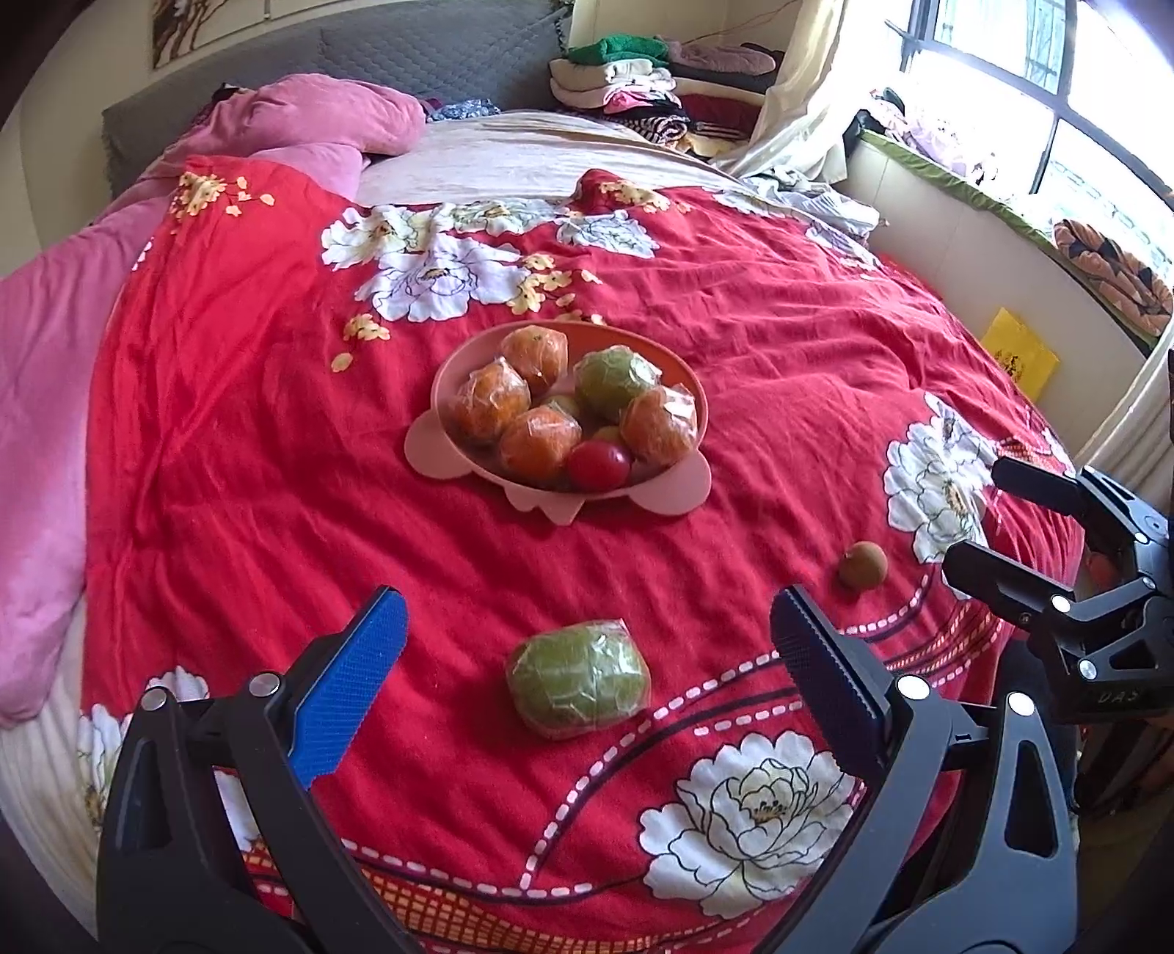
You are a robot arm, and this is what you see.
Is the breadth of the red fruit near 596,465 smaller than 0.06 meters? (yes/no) yes
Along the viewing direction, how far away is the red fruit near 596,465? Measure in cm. 21.2 centimeters
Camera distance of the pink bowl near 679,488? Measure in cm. 22.0 centimeters
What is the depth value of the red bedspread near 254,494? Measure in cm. 20.9 centimeters
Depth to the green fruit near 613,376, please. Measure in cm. 23.9 centimeters
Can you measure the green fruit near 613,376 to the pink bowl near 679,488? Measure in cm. 7.0 centimeters
